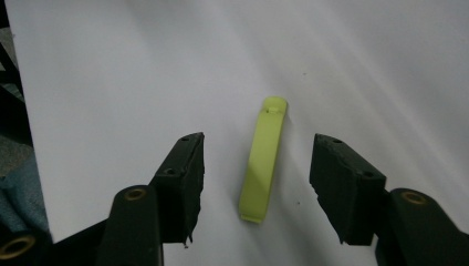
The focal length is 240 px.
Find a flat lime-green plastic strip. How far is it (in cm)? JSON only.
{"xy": [263, 161], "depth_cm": 12.7}
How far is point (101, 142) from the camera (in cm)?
15.3
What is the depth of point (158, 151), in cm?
14.4
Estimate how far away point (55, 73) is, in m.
0.175
